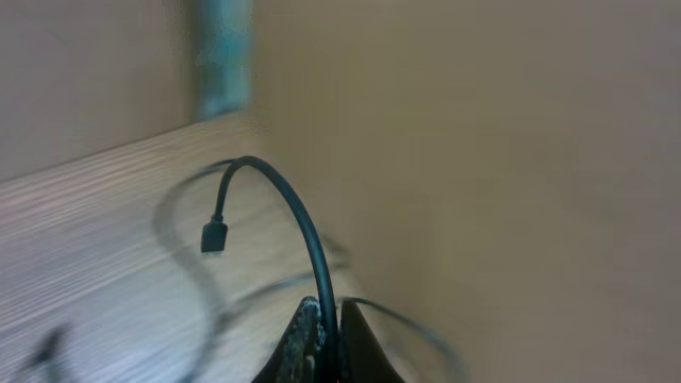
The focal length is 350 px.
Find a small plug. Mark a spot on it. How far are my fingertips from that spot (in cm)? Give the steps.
Where the fingertips would meet: at (336, 316), depth ~ 9.5 cm
Small plug: at (214, 235), depth ~ 41.4 cm
Forward = object depth - fingertip depth = 41.4 - 9.5 = 31.9 cm
Right of the fingertips ~ -14.8 cm
Down from the fingertips ~ 2.0 cm
Total distance = sqrt(forward**2 + right**2 + down**2) = sqrt(31.9**2 + (-14.8)**2 + 2.0**2) = 35.2 cm
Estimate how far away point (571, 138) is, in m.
0.167
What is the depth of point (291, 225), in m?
0.443
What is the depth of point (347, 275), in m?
0.425
